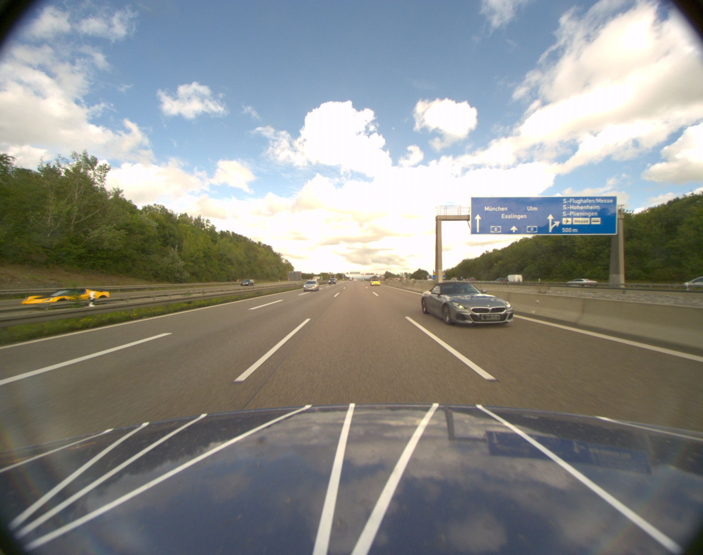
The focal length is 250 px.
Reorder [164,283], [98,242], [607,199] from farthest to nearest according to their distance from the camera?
[164,283]
[98,242]
[607,199]

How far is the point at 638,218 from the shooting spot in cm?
4951

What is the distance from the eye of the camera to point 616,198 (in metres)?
25.5

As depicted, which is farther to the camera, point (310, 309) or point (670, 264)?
point (670, 264)

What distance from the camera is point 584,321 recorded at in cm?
707

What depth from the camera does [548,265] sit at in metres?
64.1

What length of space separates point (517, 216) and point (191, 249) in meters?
52.1

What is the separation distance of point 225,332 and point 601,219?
35498 mm

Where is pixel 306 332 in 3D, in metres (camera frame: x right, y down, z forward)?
(-1.47, 1.66, 7.83)

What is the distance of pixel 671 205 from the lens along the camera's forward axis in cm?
4819

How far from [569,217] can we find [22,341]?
37.7 metres

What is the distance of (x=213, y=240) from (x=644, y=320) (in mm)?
75178

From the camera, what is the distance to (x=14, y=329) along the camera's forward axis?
708 cm

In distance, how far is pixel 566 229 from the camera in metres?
25.6

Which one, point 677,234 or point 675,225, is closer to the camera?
point 677,234

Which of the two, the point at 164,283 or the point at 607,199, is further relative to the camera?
the point at 164,283

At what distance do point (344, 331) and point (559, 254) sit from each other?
282 feet

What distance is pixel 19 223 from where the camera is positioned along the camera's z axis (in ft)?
75.3

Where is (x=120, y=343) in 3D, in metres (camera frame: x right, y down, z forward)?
(-6.65, 1.81, 7.08)

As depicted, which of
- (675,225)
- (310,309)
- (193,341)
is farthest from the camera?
(675,225)

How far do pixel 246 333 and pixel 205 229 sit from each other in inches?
3068

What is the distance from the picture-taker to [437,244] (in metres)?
26.1

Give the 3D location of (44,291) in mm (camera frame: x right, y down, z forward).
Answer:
(-26419, 961, 21135)
